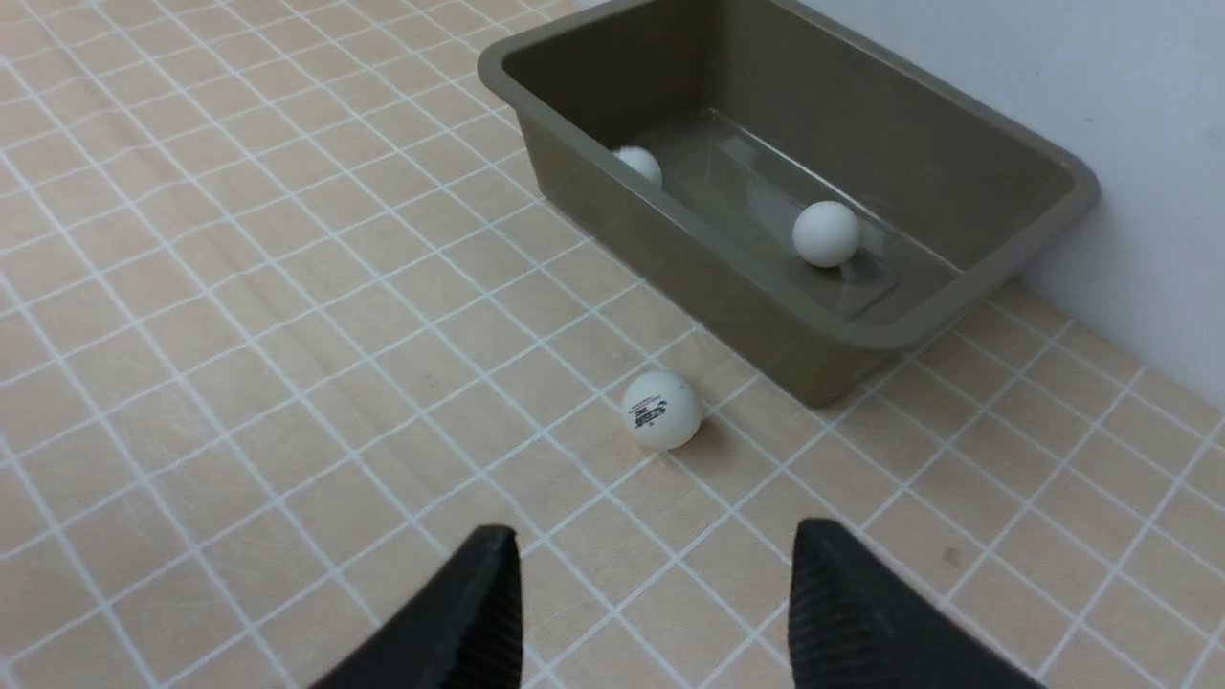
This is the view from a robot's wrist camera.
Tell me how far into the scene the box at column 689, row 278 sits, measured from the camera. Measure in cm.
47.6 cm
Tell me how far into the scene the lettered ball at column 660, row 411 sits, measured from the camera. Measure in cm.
42.1 cm
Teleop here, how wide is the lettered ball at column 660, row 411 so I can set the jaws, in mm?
37 mm
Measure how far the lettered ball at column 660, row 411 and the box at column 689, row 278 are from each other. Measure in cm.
9.0 cm
